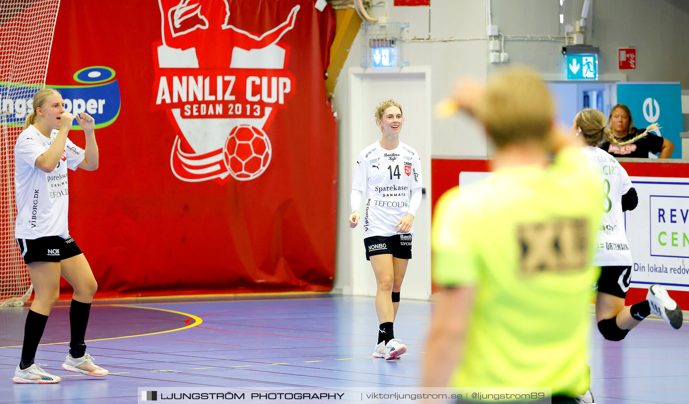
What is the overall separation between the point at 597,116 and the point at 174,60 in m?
12.2

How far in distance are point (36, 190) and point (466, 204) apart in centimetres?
836

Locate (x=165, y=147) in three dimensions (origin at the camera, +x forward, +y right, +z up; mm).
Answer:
(21641, -2317, 701)

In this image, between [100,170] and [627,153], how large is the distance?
6.58 m

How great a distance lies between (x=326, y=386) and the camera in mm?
11391

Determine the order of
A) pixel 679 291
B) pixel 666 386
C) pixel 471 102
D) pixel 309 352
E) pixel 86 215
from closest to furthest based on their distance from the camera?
pixel 471 102, pixel 666 386, pixel 309 352, pixel 679 291, pixel 86 215

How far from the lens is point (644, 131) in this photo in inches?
758

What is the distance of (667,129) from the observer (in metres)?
23.0

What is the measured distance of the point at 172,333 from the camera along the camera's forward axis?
16.5 metres

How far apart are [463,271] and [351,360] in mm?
9864

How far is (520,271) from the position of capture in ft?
12.6

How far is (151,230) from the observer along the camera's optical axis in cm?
2145

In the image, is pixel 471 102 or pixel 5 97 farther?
pixel 5 97

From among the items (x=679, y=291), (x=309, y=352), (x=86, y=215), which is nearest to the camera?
(x=309, y=352)

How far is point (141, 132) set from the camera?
2139cm

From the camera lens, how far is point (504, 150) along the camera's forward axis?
12.8 ft

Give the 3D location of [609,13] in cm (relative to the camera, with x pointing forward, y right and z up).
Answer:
(2219, 352, 249)

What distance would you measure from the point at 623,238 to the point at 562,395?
6.27 metres

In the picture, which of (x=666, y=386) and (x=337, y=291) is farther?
(x=337, y=291)

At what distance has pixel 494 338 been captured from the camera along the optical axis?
154 inches

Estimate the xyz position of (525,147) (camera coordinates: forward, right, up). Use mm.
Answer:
(3902, 423, 128)

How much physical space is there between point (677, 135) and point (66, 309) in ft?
28.3

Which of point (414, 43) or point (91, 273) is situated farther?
point (414, 43)
